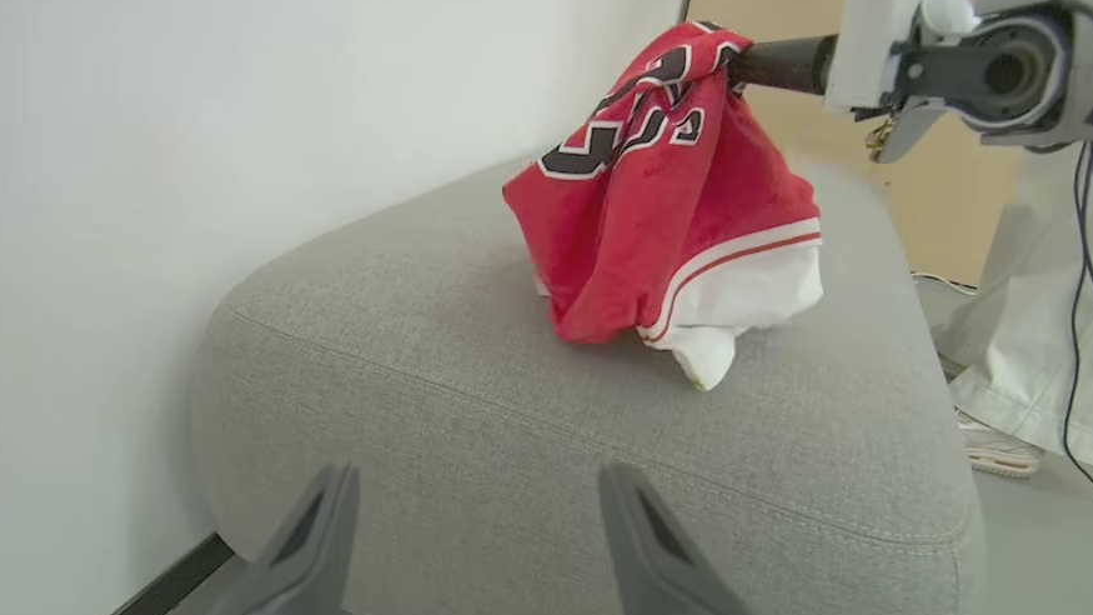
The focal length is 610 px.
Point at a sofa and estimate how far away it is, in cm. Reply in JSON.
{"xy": [568, 464], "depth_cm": 35.5}
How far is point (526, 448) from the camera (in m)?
0.36
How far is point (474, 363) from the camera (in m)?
0.39
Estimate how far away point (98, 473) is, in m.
0.48
